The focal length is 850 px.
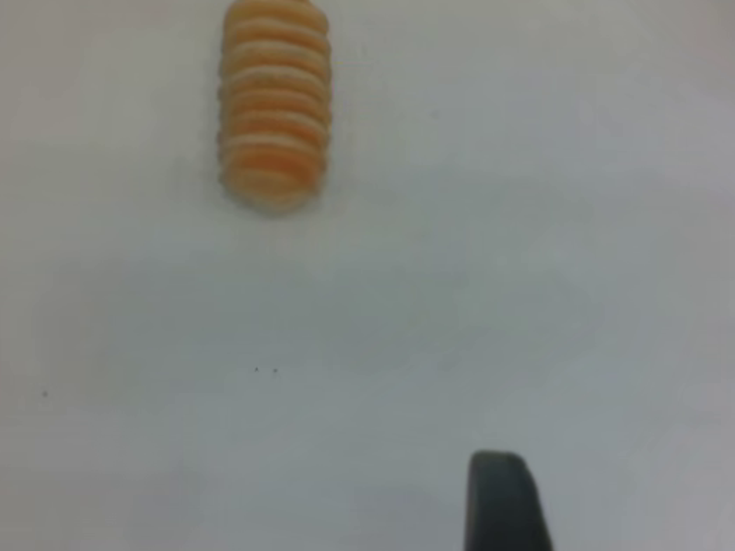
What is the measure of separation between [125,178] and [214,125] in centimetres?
6.2

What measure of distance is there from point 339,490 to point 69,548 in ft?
0.42

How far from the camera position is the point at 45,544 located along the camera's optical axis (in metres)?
0.40

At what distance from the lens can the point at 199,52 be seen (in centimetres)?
53.4

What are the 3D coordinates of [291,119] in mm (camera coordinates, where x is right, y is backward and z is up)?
(-41, -466, 85)

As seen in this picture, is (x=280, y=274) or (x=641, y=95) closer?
(x=280, y=274)

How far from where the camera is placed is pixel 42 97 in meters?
0.51

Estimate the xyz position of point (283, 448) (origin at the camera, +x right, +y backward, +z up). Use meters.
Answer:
(-0.042, -0.422, -0.087)

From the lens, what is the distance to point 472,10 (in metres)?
0.56

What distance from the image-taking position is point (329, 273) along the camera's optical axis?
46.9 cm

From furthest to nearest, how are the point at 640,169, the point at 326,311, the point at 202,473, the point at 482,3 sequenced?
the point at 482,3
the point at 640,169
the point at 326,311
the point at 202,473

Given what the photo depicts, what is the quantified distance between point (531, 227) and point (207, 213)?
184mm

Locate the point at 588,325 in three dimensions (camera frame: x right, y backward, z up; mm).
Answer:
(119, -463, -27)

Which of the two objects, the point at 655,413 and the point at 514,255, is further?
the point at 514,255

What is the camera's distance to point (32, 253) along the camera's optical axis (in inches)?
18.26

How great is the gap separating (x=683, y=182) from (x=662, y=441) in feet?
0.53

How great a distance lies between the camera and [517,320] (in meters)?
0.46

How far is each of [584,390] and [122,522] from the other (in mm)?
241

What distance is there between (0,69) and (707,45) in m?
0.44

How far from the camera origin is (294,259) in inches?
18.57

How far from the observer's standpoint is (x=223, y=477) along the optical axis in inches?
16.30

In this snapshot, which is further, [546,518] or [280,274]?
[280,274]

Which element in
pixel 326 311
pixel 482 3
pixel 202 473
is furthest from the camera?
pixel 482 3
